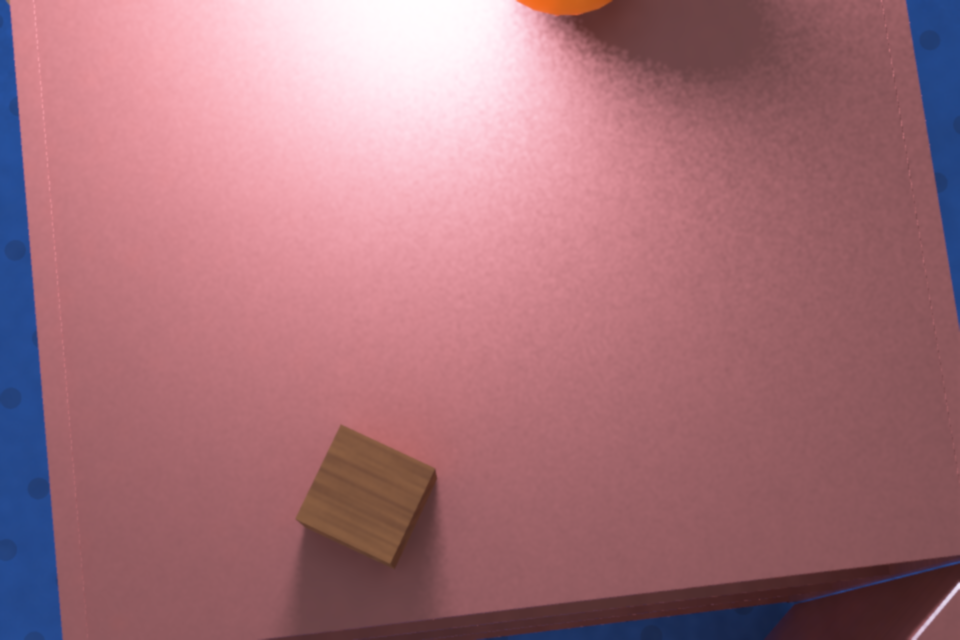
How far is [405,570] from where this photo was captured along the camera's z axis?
0.669 meters

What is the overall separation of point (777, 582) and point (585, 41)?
23.7 centimetres

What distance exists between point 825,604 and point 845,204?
1.024 feet

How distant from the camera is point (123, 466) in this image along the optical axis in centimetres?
67.5

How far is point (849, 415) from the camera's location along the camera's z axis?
67.8 centimetres

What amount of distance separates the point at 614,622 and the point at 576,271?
41.8cm

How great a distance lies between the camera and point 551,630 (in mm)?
1070

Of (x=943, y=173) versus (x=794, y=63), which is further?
(x=943, y=173)

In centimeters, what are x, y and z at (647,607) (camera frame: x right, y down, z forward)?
(7.7, 13.2, 93.3)

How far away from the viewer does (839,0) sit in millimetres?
703

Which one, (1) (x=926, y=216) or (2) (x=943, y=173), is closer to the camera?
(1) (x=926, y=216)

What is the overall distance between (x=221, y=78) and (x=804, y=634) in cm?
40.1

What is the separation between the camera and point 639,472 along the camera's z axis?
67.4cm

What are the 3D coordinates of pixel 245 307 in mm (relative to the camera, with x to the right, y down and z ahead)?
(-79, -4, 684)

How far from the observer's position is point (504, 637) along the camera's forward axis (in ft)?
3.516

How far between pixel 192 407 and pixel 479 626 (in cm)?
29.2

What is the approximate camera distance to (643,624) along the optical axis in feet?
3.520

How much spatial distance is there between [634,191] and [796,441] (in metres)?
0.100

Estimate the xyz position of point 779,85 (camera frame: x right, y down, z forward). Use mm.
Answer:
(102, -80, 698)

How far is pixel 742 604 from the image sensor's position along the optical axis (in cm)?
106.6
